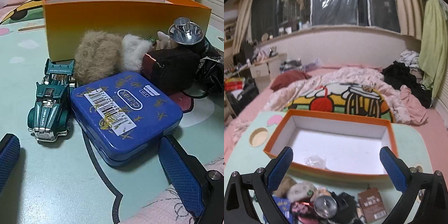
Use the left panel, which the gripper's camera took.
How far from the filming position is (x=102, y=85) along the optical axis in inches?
5.39

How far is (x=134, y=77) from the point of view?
0.484 ft

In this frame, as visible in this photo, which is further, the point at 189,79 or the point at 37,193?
the point at 189,79

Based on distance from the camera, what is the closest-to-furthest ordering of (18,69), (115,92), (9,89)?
(115,92) → (9,89) → (18,69)

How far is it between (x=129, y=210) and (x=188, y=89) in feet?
0.44

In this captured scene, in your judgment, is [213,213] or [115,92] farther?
[115,92]

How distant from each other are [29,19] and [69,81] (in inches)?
10.24

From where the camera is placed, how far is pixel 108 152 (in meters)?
0.11

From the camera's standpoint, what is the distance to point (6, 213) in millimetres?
82

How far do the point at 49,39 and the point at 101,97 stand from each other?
3.68 inches

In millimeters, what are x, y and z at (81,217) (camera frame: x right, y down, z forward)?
(-14, 59, 90)

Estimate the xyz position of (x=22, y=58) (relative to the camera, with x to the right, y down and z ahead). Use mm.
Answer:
(-109, -63, 198)

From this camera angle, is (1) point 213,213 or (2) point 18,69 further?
(2) point 18,69

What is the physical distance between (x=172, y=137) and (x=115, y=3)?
139 mm

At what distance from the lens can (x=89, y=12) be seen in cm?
16.2

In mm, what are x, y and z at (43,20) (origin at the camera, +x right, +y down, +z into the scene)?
(-129, -173, 300)

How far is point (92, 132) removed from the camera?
0.11 meters

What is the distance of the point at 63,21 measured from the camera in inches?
6.29

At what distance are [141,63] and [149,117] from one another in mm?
58

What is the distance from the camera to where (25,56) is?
20.3 centimetres

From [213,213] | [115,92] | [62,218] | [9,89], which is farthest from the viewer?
[9,89]

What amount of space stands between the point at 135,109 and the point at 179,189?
59 mm

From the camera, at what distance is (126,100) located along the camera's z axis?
0.13m
